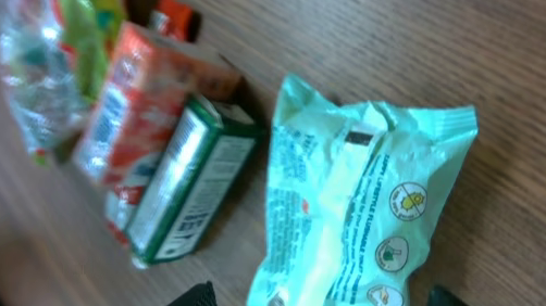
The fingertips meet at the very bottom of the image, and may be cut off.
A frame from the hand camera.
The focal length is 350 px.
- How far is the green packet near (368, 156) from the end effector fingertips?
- Looks like 5.1 cm.
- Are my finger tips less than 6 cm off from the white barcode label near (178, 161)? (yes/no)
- No.
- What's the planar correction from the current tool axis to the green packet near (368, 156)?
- You'd move 1.7 cm right and 2.6 cm up.
